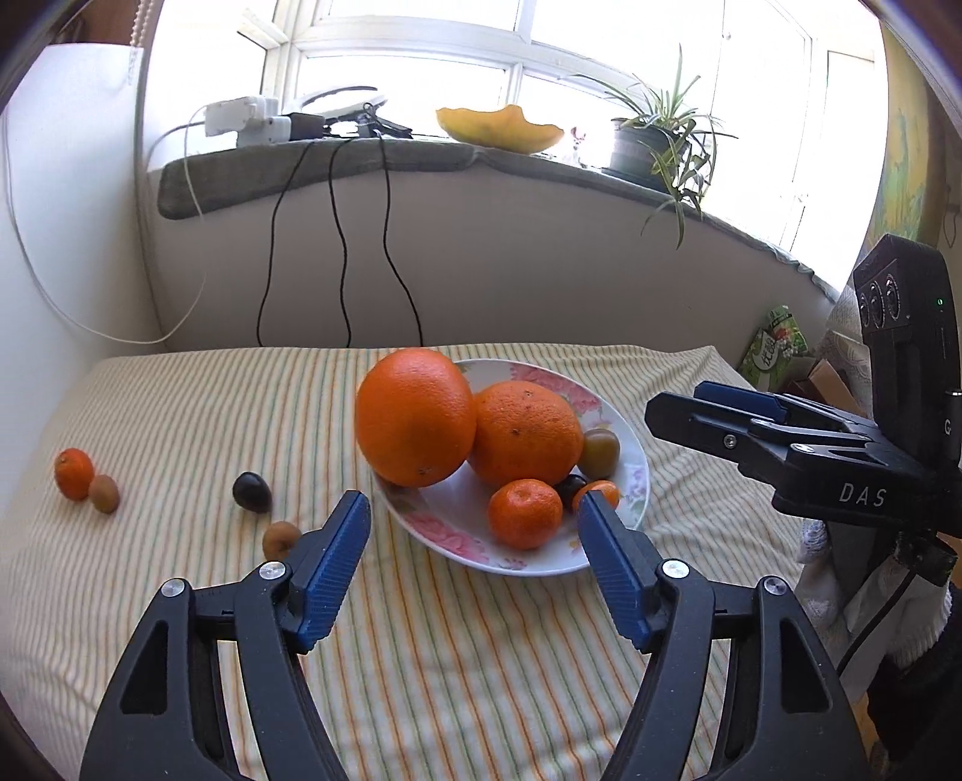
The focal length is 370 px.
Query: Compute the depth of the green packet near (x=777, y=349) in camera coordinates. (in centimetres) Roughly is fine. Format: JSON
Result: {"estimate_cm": 62}
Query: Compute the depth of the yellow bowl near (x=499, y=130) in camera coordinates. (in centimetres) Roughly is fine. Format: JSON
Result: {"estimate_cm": 37}
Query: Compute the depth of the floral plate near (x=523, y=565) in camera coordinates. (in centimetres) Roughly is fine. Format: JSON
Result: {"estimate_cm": 16}
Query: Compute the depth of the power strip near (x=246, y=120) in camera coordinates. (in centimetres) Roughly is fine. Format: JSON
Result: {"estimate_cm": 28}
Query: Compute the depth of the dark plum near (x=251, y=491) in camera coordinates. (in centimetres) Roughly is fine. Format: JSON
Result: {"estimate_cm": 18}
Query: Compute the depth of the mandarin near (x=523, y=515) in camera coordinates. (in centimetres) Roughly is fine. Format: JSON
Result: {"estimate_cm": 17}
